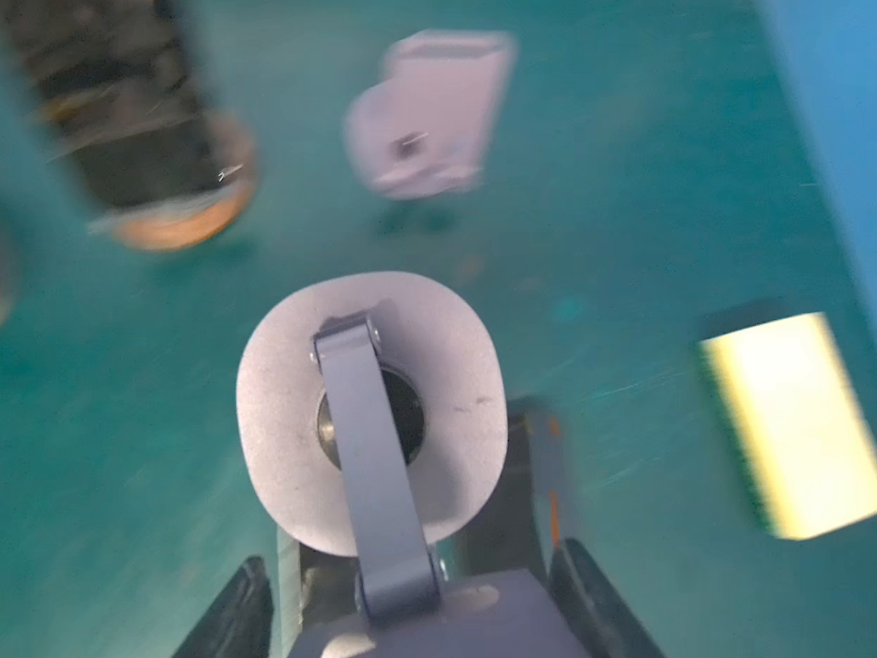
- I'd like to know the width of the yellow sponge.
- roughly 7.9 centimeters
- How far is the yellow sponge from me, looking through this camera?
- roughly 28.0 centimeters
